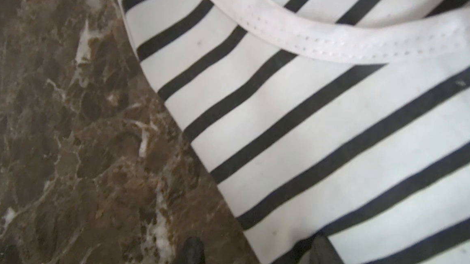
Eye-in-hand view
**In tool terms, how much left/right and up/down until the tool tip points at the cloth at x=391, y=47?
A: left: 42 mm, then up: 62 mm
B: right: 42 mm, then up: 62 mm
C: left: 42 mm, then down: 62 mm
D: right: 42 mm, then down: 62 mm**
B: right: 42 mm, then up: 62 mm

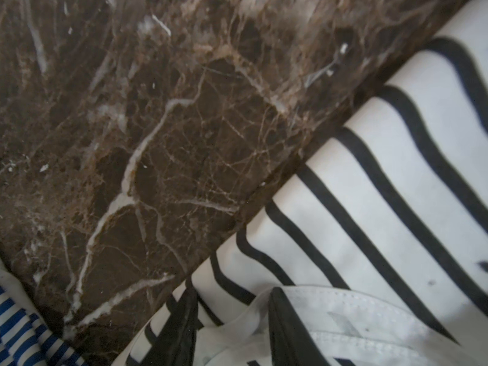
**In tool terms, how much left/right and up/down until the tool tip points at the cloth at x=397, y=220?
A: left: 59 mm, then up: 44 mm
B: right: 59 mm, then down: 44 mm
C: left: 59 mm, then down: 44 mm
D: right: 59 mm, then up: 44 mm**
D: right: 59 mm, then up: 44 mm

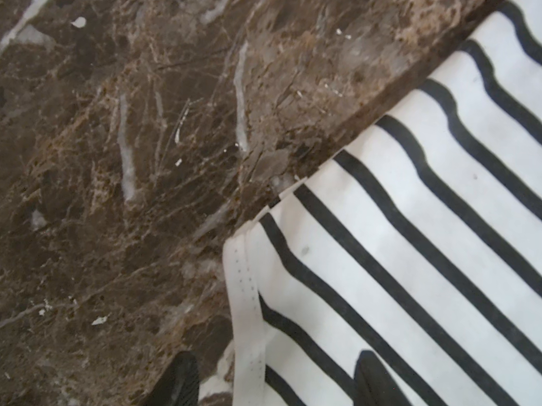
**In tool terms, how much left/right and up/down until the tool tip points at the cloth at x=511, y=242?
A: left: 82 mm, then up: 19 mm
B: right: 82 mm, then up: 19 mm**
B: right: 82 mm, then up: 19 mm

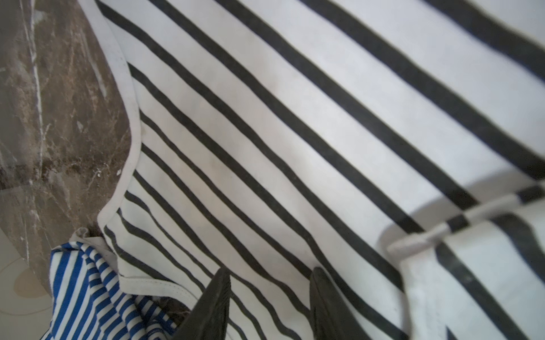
**In tool terms, how much left/right and up/down until the tool tip points at the cloth at x=330, y=124?
A: right: 23 mm, then up: 69 mm
B: left: 23 mm, then down: 69 mm
C: left: 23 mm, then up: 69 mm
D: right: 23 mm, then down: 69 mm**
A: right: 23 mm, then up: 69 mm

